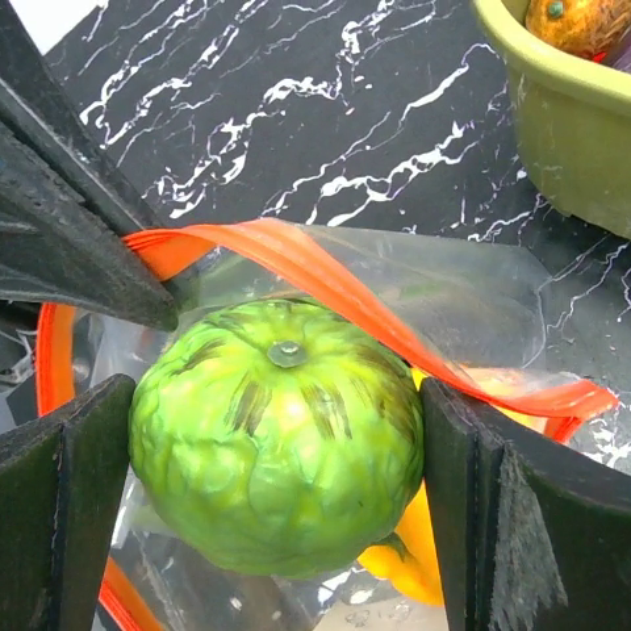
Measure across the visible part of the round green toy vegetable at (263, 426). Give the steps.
Real size ~ 6.5 cm
Opposite edges: (167, 349), (392, 530)
Apparent size = sqrt((392 - 167)**2 + (530 - 349)**2) = 289 px
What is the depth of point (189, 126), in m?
0.49
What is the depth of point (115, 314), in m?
0.14
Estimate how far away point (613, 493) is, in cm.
7.0
